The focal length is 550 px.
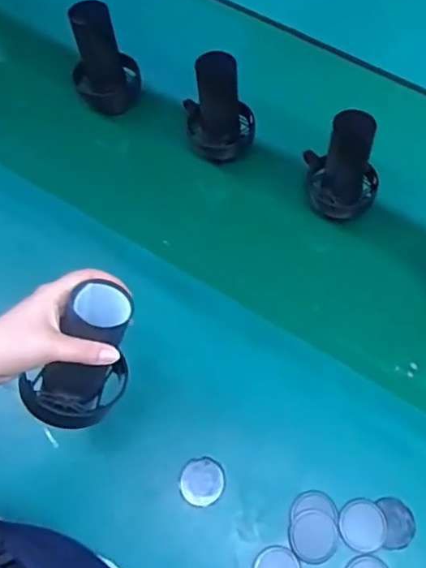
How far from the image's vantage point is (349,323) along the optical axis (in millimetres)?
827

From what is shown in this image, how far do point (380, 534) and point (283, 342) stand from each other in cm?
24.0

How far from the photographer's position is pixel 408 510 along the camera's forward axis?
60.4 cm

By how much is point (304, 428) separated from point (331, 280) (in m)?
0.274

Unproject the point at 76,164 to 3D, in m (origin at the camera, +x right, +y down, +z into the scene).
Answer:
(-0.262, -0.236, 1.089)

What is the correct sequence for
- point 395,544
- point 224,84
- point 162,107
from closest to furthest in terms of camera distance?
1. point 395,544
2. point 224,84
3. point 162,107

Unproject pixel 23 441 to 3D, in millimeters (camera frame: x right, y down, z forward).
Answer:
(-210, 177, 655)

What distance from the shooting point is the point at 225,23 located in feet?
3.394

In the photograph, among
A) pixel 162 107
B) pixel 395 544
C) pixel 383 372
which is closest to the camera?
pixel 395 544

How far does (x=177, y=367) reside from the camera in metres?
0.692

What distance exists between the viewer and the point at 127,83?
2.708ft

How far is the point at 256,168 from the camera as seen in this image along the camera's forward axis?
0.859 meters

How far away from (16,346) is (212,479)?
11.30 inches

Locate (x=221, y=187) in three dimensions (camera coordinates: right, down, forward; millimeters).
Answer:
(16, -161, 894)

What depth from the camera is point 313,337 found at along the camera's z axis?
2.765 feet

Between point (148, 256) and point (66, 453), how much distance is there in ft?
0.892

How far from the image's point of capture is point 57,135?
3.547 feet

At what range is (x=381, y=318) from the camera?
0.809 metres

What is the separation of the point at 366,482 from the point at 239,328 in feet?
0.776

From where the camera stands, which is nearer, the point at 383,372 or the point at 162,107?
the point at 383,372

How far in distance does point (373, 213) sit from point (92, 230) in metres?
0.422

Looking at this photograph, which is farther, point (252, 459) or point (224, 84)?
point (224, 84)
